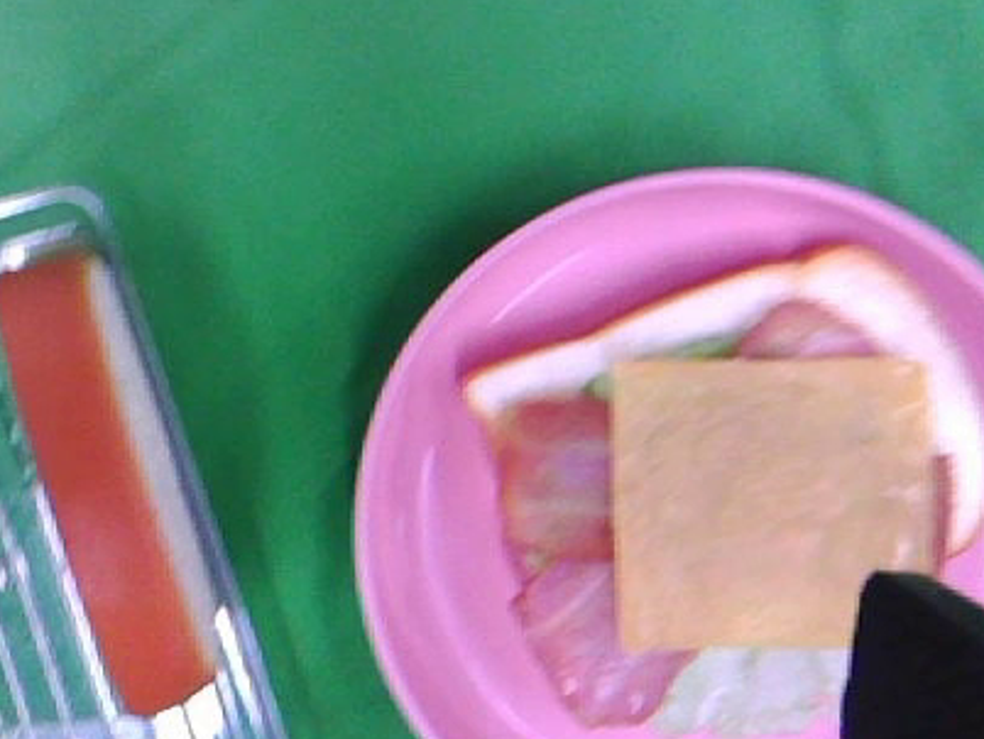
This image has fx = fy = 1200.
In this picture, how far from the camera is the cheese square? ~33.4 cm
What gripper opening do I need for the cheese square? ~8.8 cm
